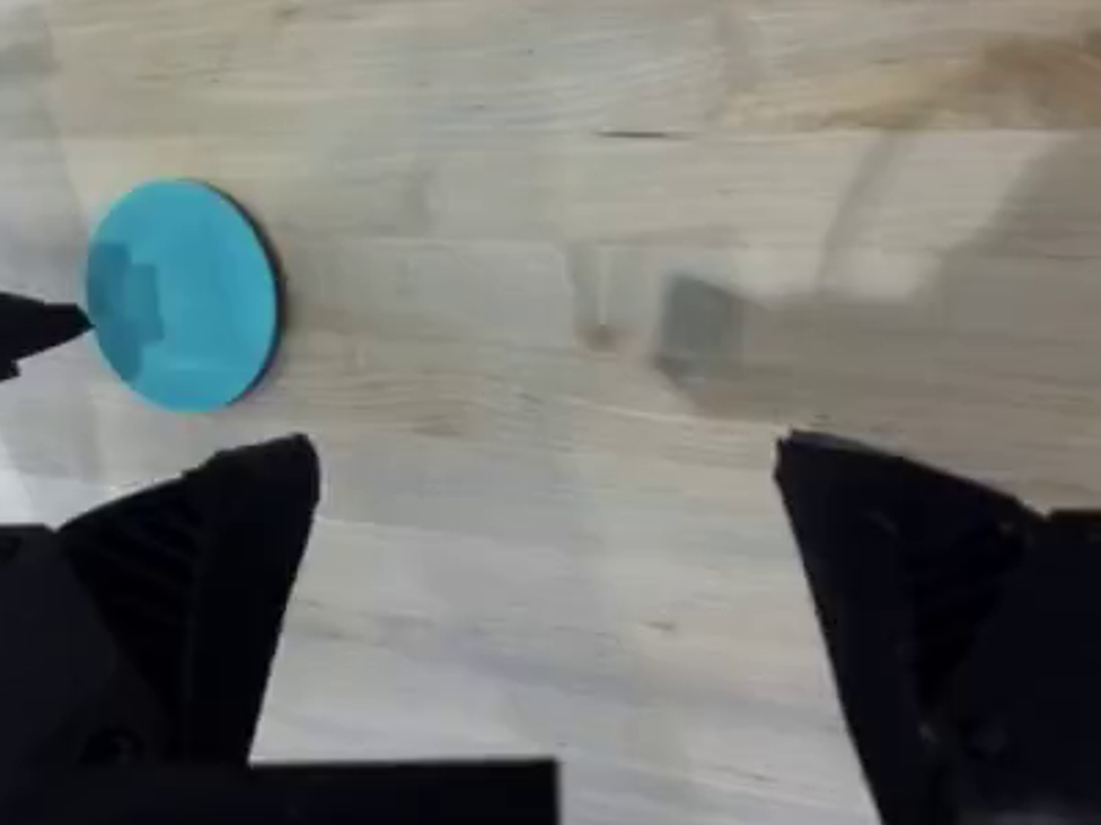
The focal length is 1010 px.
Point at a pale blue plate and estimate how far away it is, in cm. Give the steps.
Location: (183, 273)
Endpoints: (183, 182), (183, 411)
Span in the image = 411 − 182 = 229 px
True span ≈ 11.3 cm
Depth = focal length × true span ÷ span in the image = 1010 × 11.3 ÷ 229 = 49.8 cm
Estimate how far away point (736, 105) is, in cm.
39.5
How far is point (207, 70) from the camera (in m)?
0.479
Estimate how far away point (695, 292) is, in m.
0.413
